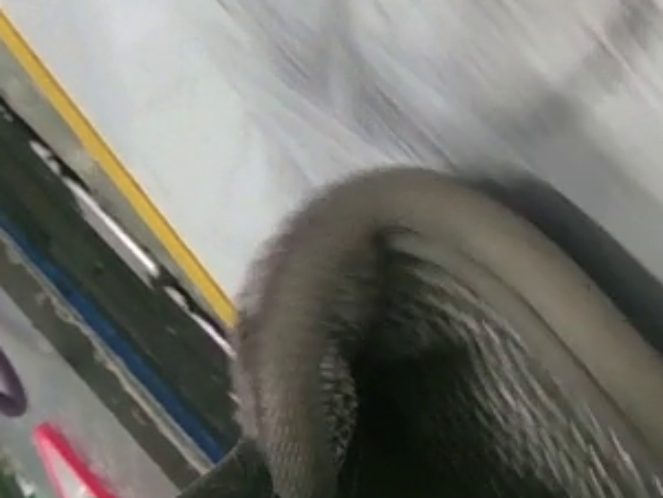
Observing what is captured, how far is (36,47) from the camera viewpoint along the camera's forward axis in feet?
0.619

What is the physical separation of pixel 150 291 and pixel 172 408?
0.049 meters

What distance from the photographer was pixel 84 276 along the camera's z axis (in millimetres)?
267

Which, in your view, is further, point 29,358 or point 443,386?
point 29,358

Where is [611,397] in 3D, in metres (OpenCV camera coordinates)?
(0.027, 0.015, 0.092)

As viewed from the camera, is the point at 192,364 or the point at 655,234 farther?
the point at 192,364

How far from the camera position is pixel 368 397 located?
0.118m

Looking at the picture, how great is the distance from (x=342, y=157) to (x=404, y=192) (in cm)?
2.4

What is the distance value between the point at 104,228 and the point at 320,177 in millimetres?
112

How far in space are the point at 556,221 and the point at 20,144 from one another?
18.2 cm

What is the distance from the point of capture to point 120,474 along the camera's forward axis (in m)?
0.379

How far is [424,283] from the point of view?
105 mm

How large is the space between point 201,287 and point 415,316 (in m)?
0.089

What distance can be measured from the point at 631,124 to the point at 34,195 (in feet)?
0.680

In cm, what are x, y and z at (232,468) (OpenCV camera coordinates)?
(-1.1, 2.4, 10.3)

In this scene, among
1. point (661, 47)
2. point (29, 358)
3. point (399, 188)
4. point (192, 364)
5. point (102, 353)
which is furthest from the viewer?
point (29, 358)

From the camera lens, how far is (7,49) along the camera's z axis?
0.215 meters

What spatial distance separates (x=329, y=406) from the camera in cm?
10.6

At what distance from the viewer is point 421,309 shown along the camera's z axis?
0.107 m

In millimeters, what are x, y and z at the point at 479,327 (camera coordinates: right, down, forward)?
(16, 8, 102)

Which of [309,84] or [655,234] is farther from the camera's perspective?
[309,84]

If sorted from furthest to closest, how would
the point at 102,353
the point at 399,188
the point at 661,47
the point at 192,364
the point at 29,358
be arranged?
the point at 29,358 → the point at 102,353 → the point at 192,364 → the point at 399,188 → the point at 661,47

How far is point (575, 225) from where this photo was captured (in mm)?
97
